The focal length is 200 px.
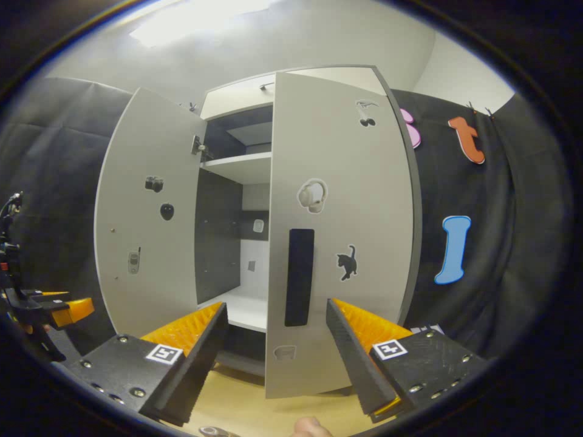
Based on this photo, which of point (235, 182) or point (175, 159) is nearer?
point (175, 159)

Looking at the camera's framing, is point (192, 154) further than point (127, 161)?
Yes

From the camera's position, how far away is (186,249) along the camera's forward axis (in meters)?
0.401

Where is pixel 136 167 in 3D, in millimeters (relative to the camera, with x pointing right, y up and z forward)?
(-280, 110, 256)

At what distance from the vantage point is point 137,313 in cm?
23.7

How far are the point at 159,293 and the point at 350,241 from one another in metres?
0.390

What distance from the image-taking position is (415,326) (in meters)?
0.572

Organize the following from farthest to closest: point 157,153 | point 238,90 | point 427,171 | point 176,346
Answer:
point 427,171
point 238,90
point 157,153
point 176,346

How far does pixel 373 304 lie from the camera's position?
27.3 cm

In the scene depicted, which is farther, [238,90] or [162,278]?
[238,90]

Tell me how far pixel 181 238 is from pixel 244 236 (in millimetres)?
306

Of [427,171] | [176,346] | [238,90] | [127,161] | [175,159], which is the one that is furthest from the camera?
[427,171]

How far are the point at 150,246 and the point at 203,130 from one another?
36.5cm

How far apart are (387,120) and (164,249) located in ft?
1.788

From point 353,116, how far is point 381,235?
234 millimetres

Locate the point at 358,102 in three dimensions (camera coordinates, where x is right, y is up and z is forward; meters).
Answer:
(0.134, 0.247, 0.287)

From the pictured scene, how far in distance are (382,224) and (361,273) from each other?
3.63 inches

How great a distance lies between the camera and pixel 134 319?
225 millimetres

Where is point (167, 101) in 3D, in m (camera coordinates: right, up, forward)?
(-0.268, 0.305, 0.286)

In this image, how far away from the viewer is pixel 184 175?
38.6cm

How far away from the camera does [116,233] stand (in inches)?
8.70

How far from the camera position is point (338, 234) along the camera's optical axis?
0.868 feet

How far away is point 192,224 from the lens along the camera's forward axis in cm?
42.3
